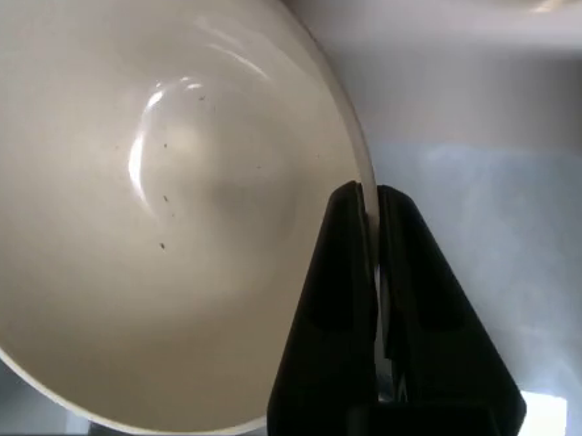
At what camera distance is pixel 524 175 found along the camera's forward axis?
50.5 centimetres

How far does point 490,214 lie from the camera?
0.557 m

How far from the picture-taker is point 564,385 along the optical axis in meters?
0.539

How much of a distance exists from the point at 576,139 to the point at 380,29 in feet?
1.049

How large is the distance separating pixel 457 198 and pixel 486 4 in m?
0.373

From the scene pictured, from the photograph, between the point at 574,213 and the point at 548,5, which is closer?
the point at 548,5

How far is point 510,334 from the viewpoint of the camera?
563mm

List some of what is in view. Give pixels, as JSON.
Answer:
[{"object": "bowl", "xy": [145, 184]}]

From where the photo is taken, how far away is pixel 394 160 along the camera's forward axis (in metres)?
0.541

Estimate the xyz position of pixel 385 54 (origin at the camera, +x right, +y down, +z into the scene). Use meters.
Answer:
(0.056, -0.097, 0.248)

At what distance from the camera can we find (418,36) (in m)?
0.241

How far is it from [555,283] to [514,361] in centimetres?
12.2

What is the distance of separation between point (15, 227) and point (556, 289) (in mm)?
591

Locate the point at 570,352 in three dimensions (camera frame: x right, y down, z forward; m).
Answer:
(0.373, 0.180, 0.535)

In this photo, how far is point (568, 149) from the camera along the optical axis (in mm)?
444

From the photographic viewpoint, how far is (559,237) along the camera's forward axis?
0.535 meters

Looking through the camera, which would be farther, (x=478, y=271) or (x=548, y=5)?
(x=478, y=271)
